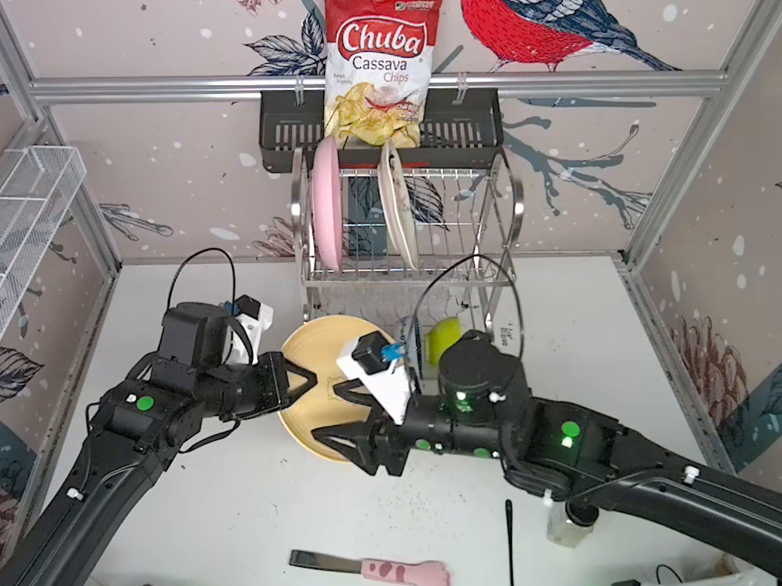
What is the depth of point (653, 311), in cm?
119.8
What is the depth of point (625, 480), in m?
0.449
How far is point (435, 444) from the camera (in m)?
0.541
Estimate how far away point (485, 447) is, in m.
0.516
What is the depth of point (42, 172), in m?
0.944
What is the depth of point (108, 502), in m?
0.458
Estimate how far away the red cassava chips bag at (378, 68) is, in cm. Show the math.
Opposite edges: (324, 64), (431, 73)
Physical span ≈ 16.9 cm
Span in pixels = √((431 − 324)² + (73 − 64)²) = 107 px
Focal length ≈ 550 px
Depth = focal length × physical span ÷ span in pixels = 550 × 16.9 ÷ 107 = 86.9 cm
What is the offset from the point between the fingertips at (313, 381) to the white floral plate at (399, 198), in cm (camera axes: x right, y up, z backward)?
13.0, 27.4, -15.6
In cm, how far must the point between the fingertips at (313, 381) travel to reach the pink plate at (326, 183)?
26.2
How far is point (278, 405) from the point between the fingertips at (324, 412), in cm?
5.2
